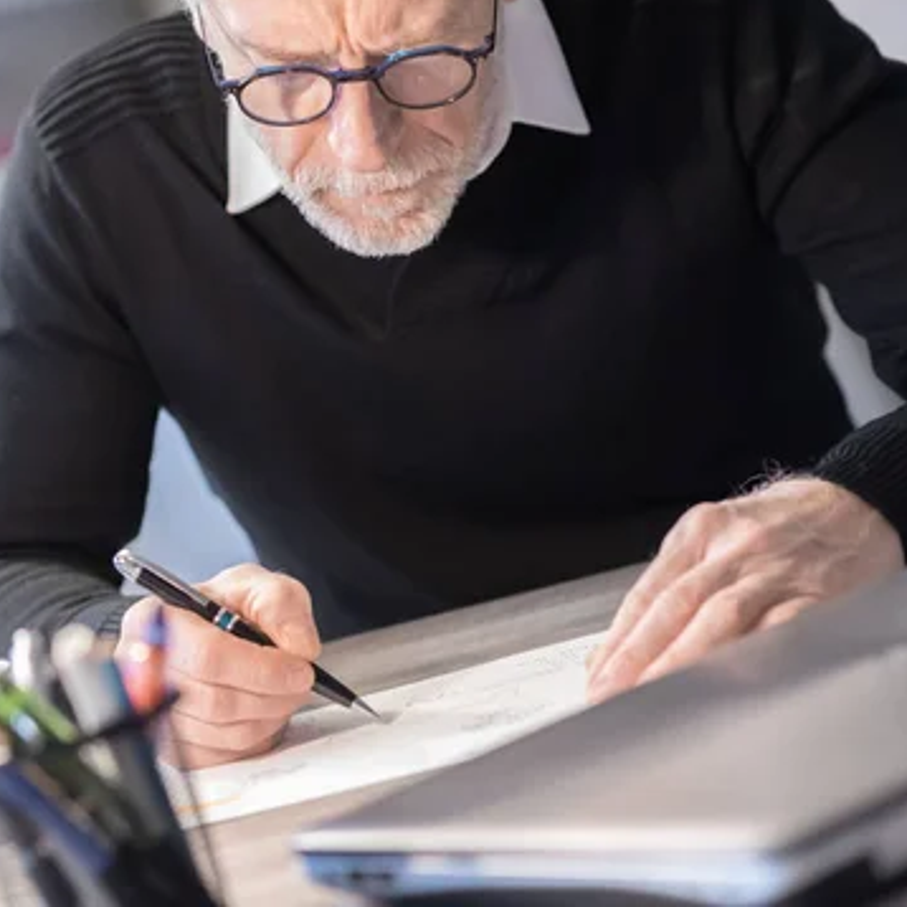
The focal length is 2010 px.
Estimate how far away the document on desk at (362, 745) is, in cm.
96.2
